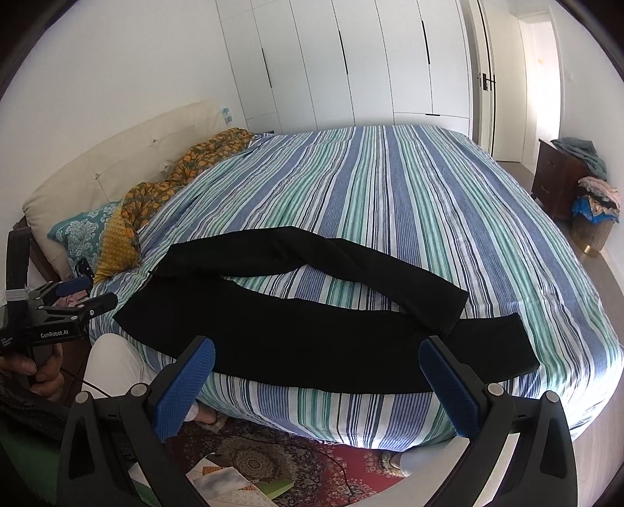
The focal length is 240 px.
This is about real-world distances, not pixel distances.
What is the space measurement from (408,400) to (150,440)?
0.306 m

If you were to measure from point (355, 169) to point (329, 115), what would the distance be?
1.563 metres

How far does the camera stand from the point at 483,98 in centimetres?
145.5

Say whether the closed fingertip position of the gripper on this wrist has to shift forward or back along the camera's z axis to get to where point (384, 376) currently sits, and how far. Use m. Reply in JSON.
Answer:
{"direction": "forward", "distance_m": 0.161}

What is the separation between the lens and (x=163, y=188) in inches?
36.62

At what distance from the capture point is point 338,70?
162.5cm

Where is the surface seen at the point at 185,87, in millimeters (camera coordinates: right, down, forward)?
(-986, -1388, 1246)

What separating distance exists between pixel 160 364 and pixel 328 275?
40.6 cm

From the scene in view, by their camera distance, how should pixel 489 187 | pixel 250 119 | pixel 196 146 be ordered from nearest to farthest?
pixel 489 187 → pixel 196 146 → pixel 250 119

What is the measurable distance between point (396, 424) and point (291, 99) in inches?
99.36

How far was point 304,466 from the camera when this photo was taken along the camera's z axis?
540 mm

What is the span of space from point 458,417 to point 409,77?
2399 mm

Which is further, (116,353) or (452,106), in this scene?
(452,106)

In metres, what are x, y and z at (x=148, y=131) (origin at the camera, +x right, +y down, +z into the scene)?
(-0.939, -0.776, 0.951)

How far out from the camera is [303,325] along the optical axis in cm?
39.0

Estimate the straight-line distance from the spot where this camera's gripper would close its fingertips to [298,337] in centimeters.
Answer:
25.7

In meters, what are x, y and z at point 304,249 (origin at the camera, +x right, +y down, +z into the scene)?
(-0.021, -0.042, 0.526)

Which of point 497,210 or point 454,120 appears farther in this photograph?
point 454,120

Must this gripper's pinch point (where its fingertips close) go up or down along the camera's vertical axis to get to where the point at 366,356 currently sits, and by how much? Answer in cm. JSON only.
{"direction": "down", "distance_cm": 9.0}

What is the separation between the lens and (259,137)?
1549 mm

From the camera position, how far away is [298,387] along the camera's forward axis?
1.004ft

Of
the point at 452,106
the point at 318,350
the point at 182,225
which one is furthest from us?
the point at 452,106

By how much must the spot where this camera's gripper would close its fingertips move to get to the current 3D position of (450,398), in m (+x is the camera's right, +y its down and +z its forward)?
(0.052, 0.015, -0.056)

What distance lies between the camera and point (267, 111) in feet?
6.781

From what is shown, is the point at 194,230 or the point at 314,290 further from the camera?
the point at 194,230

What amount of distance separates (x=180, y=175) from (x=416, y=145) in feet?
4.072

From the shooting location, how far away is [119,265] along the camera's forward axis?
25.68 inches
